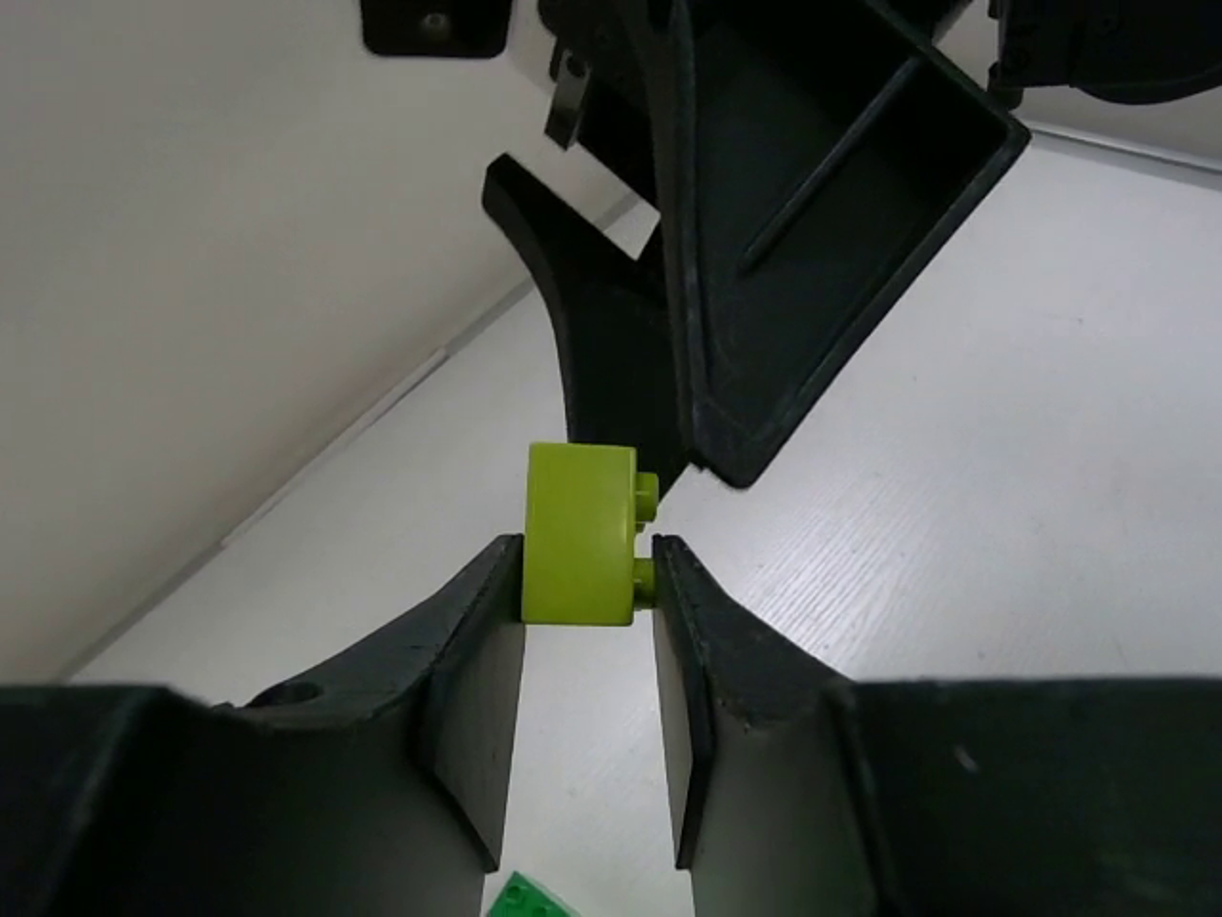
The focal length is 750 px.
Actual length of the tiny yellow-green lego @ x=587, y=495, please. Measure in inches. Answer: 1.2 inches
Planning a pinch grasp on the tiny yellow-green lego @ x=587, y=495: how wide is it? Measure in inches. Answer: 0.7 inches
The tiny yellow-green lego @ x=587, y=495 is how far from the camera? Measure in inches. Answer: 5.1 inches
